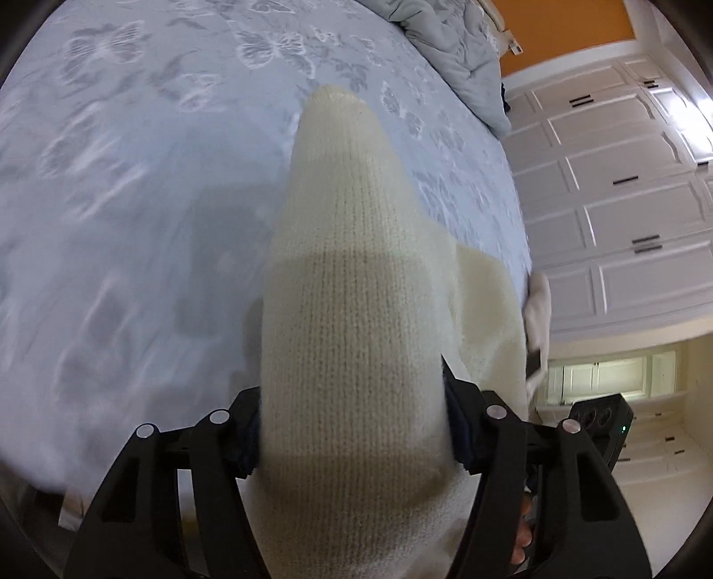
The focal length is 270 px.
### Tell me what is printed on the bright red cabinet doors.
The cabinet doors are white, not red, with no visible print.

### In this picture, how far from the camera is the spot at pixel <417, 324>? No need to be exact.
9 centimetres

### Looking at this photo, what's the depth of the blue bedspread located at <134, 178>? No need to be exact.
16 centimetres

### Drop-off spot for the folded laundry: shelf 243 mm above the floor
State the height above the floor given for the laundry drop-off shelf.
The laundry drop-off shelf is given as 243 mm above the floor.

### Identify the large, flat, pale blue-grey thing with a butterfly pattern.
It is a bedspread or similar fabric cover.

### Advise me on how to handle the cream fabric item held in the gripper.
Keep a gentle but steady grip on the soft fabric so it neither slips nor gets stretched.

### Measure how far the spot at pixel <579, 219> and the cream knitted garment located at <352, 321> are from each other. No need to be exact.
193 centimetres

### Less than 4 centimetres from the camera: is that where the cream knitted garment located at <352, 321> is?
nope

